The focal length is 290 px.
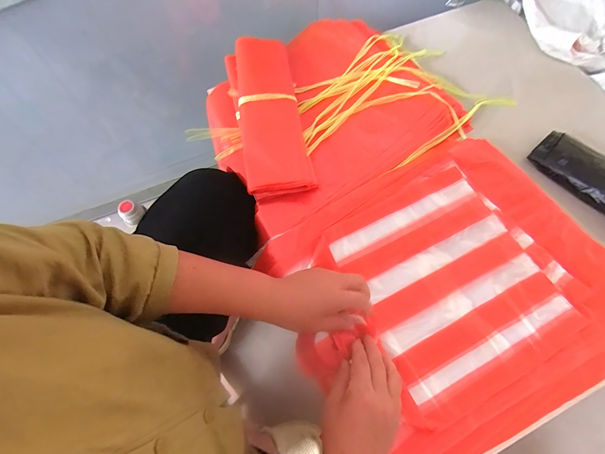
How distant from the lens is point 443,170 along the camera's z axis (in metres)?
0.505

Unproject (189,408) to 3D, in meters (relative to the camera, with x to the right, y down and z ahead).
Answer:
(-0.121, 0.195, 0.311)

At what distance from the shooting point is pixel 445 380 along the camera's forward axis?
394 millimetres

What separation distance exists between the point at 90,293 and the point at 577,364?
0.623m

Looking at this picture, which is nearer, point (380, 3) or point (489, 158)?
point (489, 158)

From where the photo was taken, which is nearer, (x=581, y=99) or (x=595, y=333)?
(x=595, y=333)

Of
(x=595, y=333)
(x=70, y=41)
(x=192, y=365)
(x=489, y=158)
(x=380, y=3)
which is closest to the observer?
(x=192, y=365)

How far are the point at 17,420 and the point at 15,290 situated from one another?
100 mm

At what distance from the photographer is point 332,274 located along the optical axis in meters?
0.392

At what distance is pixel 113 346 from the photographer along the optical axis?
261 mm

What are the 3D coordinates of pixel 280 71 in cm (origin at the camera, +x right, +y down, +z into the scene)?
(-4.7, -32.4, 59.9)

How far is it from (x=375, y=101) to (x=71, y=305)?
59.2 centimetres

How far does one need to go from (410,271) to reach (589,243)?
0.926ft

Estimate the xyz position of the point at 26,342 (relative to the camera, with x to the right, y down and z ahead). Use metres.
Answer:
(-0.196, 0.082, 0.205)

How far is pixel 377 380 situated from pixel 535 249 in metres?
0.331

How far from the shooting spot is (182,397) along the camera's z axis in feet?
1.017

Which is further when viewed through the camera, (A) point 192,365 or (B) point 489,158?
(B) point 489,158

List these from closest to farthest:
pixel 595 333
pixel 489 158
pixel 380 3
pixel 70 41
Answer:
pixel 595 333, pixel 489 158, pixel 70 41, pixel 380 3

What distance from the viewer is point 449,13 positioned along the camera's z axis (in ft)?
2.418

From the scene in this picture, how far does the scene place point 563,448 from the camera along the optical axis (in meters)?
0.741

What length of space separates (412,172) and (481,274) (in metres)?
0.201

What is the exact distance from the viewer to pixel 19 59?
0.765 m

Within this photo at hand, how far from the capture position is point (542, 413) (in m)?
0.400
